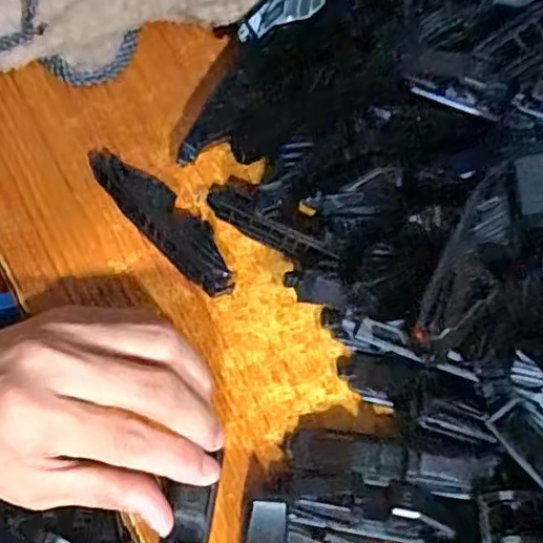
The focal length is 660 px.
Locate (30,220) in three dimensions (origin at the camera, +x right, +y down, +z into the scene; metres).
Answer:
(-0.109, -0.023, 0.290)

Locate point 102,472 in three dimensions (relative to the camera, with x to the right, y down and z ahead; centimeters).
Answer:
(-6.4, 7.6, 23.8)

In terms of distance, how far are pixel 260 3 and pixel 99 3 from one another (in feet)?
0.240

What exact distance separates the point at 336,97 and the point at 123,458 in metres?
0.171

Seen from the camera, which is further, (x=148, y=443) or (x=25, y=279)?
(x=25, y=279)

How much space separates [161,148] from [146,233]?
46 millimetres

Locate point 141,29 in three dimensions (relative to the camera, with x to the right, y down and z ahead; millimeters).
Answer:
(-63, -114, 321)

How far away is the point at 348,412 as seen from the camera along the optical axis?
0.920ft

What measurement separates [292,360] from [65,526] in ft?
1.270

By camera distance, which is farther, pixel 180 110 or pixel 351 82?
pixel 180 110

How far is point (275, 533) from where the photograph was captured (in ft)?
0.784

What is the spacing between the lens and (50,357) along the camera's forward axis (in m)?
0.216

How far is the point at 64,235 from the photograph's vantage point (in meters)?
0.290

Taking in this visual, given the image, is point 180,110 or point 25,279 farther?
point 180,110

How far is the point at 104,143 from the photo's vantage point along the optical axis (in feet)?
1.007

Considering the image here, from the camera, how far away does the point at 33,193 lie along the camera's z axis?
294mm

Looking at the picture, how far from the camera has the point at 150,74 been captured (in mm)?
322

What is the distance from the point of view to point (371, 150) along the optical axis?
277 mm

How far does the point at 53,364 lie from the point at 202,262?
84mm

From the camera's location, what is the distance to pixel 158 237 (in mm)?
285

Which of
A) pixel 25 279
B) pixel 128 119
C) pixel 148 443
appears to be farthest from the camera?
pixel 128 119

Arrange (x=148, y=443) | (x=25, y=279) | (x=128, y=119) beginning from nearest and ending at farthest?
(x=148, y=443) → (x=25, y=279) → (x=128, y=119)
